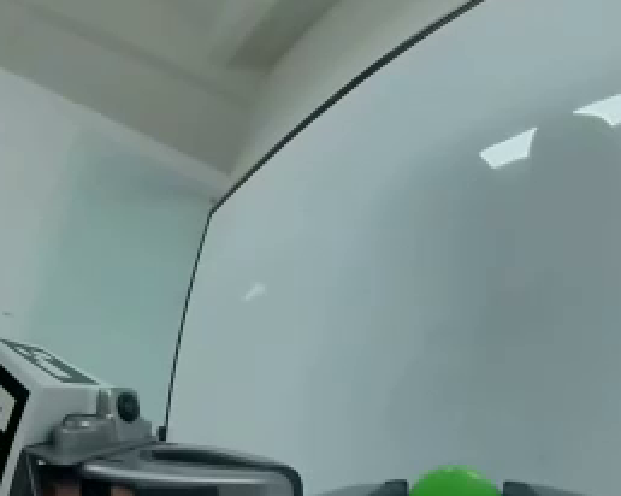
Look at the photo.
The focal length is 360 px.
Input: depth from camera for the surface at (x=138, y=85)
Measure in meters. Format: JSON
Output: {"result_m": 2.439}
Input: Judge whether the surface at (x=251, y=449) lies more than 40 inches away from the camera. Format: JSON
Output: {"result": false}
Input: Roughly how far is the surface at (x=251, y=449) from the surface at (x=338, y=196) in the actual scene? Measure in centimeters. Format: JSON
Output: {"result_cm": 34.5}
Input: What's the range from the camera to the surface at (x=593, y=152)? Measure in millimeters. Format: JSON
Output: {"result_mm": 189}
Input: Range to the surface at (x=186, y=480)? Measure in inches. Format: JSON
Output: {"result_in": 6.2}
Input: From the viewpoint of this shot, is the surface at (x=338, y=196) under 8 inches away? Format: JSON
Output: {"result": false}
